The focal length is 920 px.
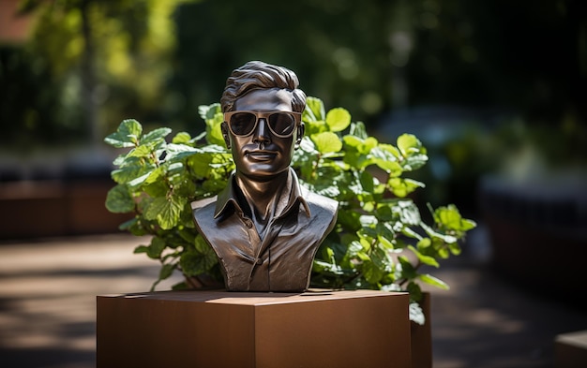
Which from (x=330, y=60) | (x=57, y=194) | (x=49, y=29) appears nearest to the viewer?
(x=57, y=194)

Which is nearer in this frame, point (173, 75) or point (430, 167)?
point (430, 167)

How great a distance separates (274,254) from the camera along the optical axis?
15.0ft

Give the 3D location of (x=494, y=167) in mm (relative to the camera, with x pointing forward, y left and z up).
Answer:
(19688, -4295, 360)

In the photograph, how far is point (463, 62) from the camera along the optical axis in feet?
103

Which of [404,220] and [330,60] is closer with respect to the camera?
[404,220]

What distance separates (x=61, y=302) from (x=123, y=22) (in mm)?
18398

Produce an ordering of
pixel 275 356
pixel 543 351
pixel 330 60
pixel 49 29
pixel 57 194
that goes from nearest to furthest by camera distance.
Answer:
pixel 275 356, pixel 543 351, pixel 57 194, pixel 49 29, pixel 330 60

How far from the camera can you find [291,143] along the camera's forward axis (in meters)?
4.66

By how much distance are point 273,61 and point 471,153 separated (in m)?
10.6

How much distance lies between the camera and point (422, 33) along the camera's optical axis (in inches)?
1280

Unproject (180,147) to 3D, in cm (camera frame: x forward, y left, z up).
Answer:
(504, 62, 20)

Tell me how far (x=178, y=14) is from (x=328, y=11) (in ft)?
19.7

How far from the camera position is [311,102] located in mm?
5574

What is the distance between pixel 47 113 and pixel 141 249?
76.9 feet

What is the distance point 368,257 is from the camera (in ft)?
16.5

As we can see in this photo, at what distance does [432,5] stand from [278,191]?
2485cm

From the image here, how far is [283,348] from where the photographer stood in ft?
13.6

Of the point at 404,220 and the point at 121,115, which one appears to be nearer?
the point at 404,220

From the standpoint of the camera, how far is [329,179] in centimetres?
534

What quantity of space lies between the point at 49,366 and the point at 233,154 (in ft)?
9.82

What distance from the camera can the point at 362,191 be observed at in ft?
17.3

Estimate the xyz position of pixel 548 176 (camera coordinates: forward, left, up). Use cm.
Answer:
(1514, -418, 12)
